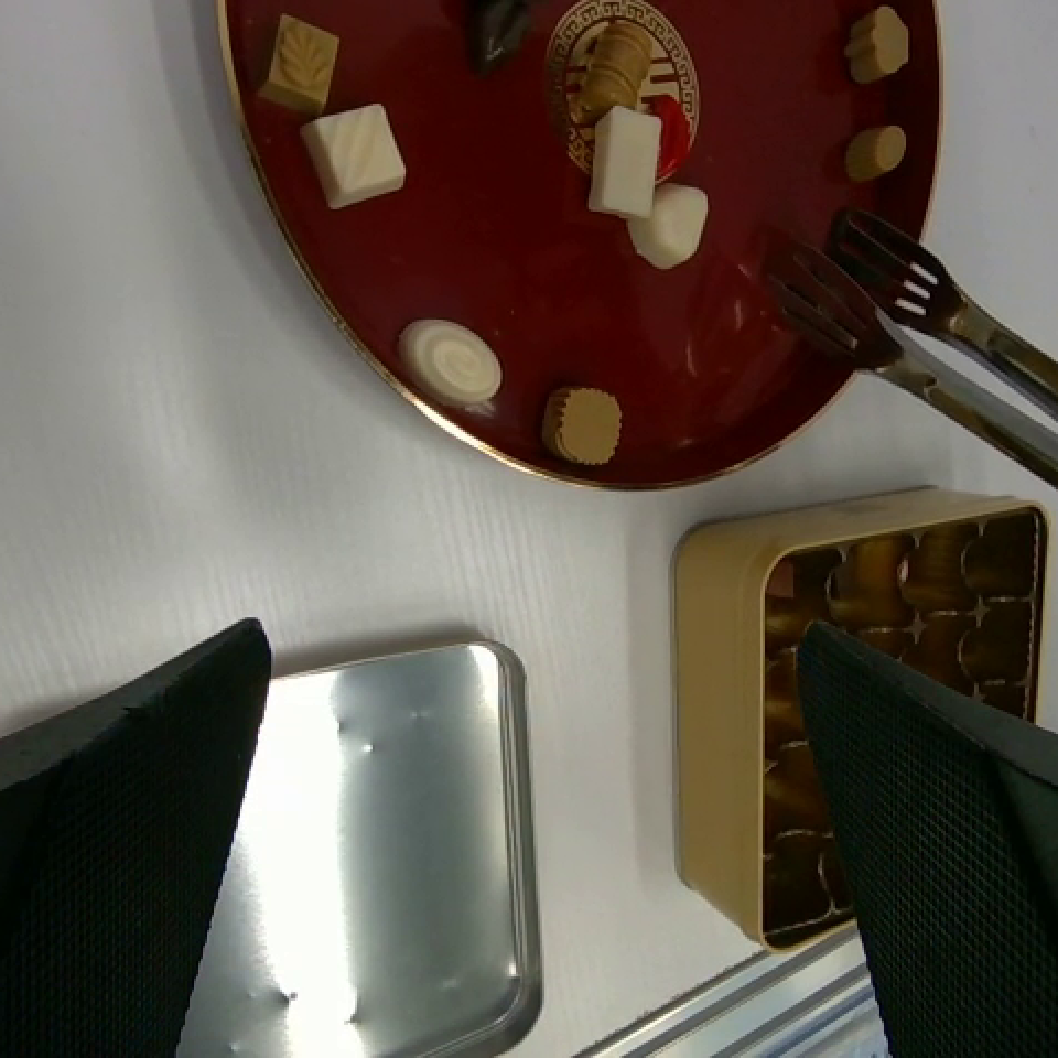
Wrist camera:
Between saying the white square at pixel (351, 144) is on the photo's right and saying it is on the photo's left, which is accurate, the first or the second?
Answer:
the second
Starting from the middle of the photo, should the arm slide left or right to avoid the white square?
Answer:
right
